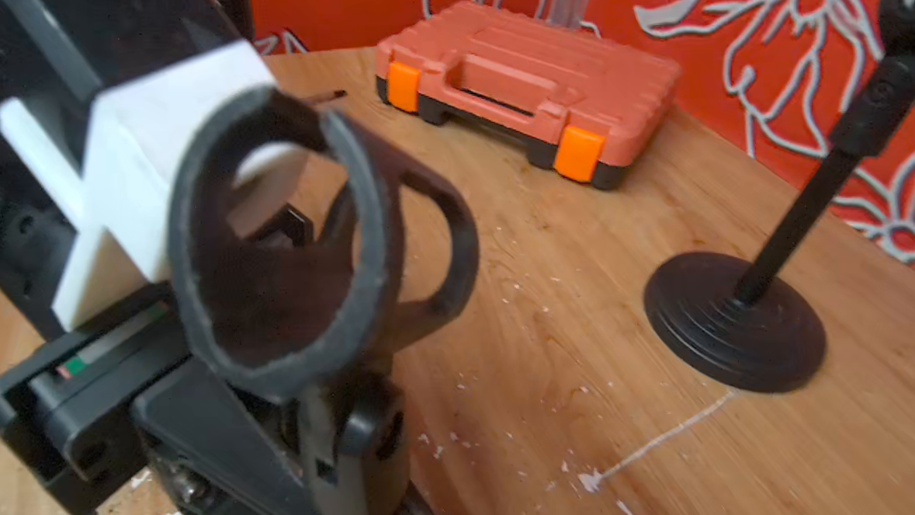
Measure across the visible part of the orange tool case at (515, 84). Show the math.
Real size ≈ 27.1 cm
Opposite edges: (383, 41), (653, 130)
Apparent size = √((653 − 383)² + (130 − 41)²) = 284 px
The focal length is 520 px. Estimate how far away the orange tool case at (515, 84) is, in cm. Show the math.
Depth = focal length × real size ÷ apparent size = 520 × 27.1 ÷ 284 = 49.6 cm
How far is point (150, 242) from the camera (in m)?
0.086
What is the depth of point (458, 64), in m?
0.510
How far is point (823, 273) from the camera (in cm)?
41.5
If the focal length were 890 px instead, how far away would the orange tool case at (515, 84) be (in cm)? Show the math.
Depth = focal length × real size ÷ apparent size = 890 × 27.1 ÷ 284 = 84.9 cm
